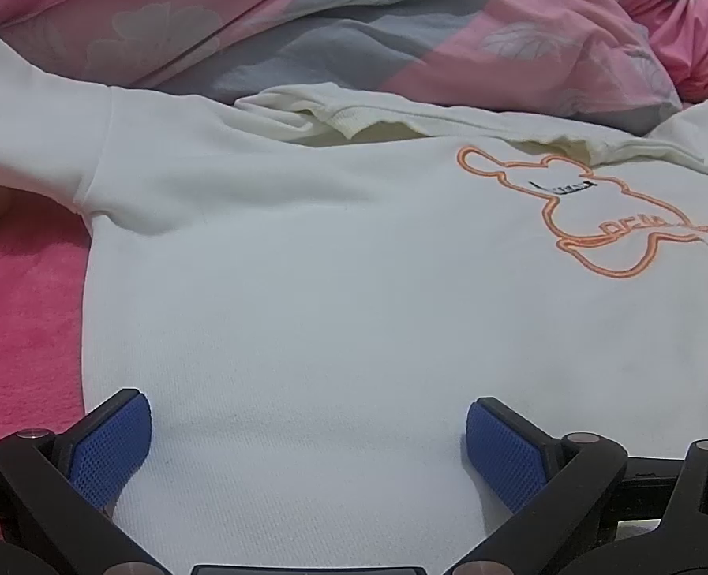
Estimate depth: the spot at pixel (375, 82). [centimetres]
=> 41.6
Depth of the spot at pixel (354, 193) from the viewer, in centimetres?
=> 29.3
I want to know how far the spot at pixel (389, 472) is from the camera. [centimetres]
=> 13.7
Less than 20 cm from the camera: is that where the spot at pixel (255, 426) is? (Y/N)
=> Y
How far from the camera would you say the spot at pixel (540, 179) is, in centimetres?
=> 34.5
